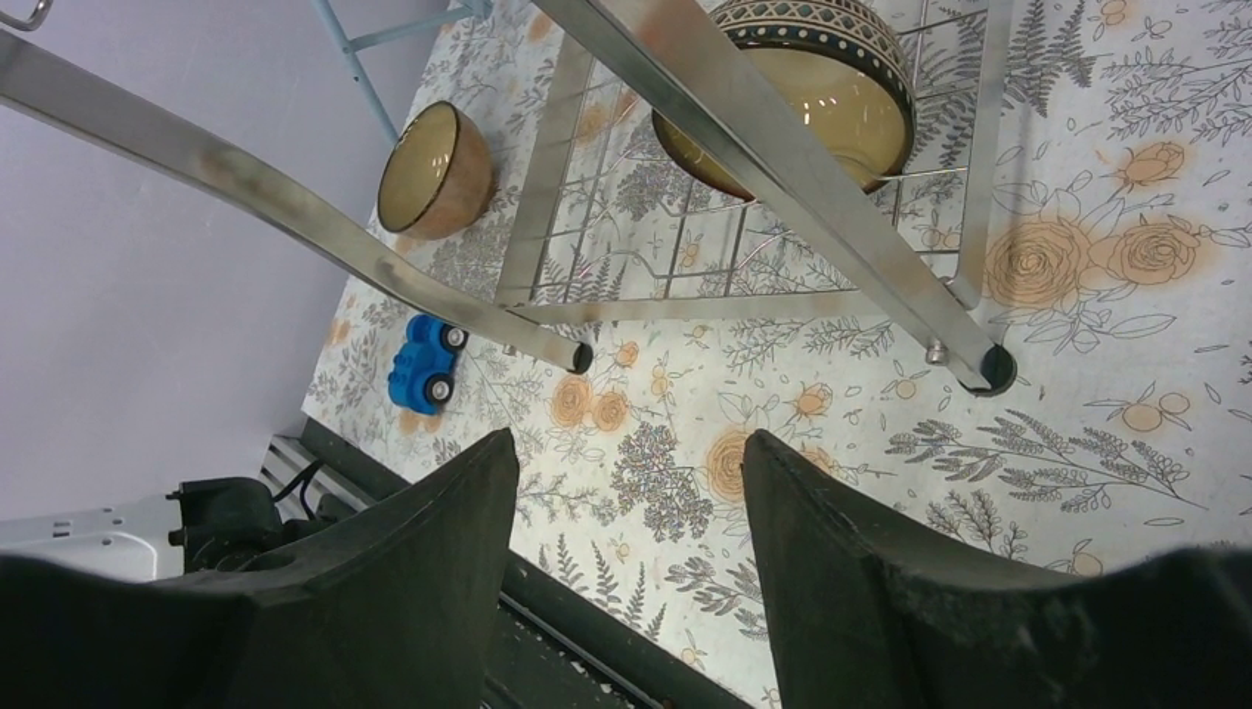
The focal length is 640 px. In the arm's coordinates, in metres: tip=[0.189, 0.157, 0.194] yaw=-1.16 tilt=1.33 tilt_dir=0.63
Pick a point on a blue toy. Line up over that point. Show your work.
Blue toy: pixel (420, 380)
Spot straight below the gripper: (917, 518)
Error right in the picture ≈ -0.373 m
Error up in the picture ≈ 0.145 m
Picture right, in the arm's axes = (cos(yaw), sin(yaw)) = (cos(-1.16), sin(-1.16)) = (0.399, -0.917)
Picture up, in the arm's axes = (-sin(yaw), cos(yaw)) = (0.917, 0.399)
Move = error right * picture right + error up * picture up = -0.373 * (0.399, -0.917) + 0.145 * (0.917, 0.399) = (-0.016, 0.400) m
Target = tip + move = (0.189, 0.157) + (-0.016, 0.400) = (0.173, 0.557) m
Length of the move = sqrt((-0.016)^2 + 0.400^2) = 0.400 m
Lined up to begin with (within 0.02 m)? 0.400 >= 0.02, so no
